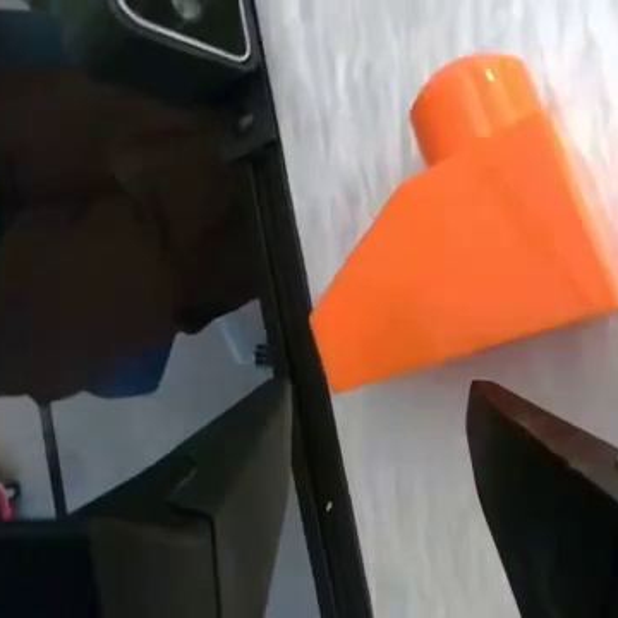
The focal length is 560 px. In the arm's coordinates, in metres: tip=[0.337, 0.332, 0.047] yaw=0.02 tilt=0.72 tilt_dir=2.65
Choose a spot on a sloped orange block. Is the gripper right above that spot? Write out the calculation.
Sloped orange block: pixel (483, 258)
Spot straight below the gripper: (467, 378)
Error right in the picture: about 0.017 m
Error up in the picture: about 0.028 m
Picture right, in the arm's axes = (cos(yaw), sin(yaw)) = (cos(0.02), sin(0.02)) = (1.000, 0.020)
Picture up, in the arm's axes = (-sin(yaw), cos(yaw)) = (-0.020, 1.000)
Move = error right * picture right + error up * picture up = 0.017 * (1.000, 0.020) + 0.028 * (-0.020, 1.000) = (0.016, 0.028) m
Target = tip + move = (0.337, 0.332) + (0.016, 0.028) = (0.353, 0.360) m
Length of the move = sqrt(0.016^2 + 0.028^2) = 0.032 m
Lined up (within 0.02 m)? 0.032 >= 0.02, so no
